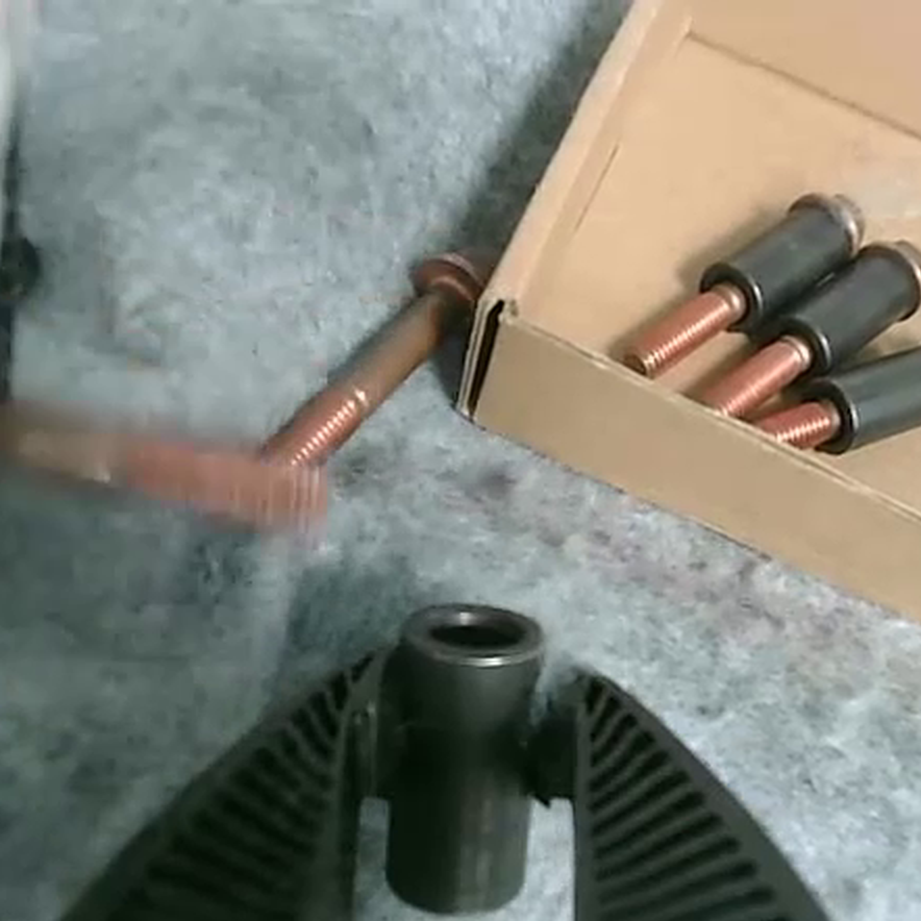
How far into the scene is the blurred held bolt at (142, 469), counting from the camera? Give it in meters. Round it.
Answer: The depth is 0.18 meters.
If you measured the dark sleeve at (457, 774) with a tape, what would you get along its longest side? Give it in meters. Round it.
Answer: around 0.04 meters
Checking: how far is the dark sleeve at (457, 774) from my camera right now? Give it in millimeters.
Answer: I'd estimate 112 millimeters.
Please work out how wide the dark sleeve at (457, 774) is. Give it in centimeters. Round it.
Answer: It measures about 2 centimeters.
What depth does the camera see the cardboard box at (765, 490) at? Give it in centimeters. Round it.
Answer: Maybe 18 centimeters.
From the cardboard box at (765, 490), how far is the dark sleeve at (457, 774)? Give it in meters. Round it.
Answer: Roughly 0.10 meters.
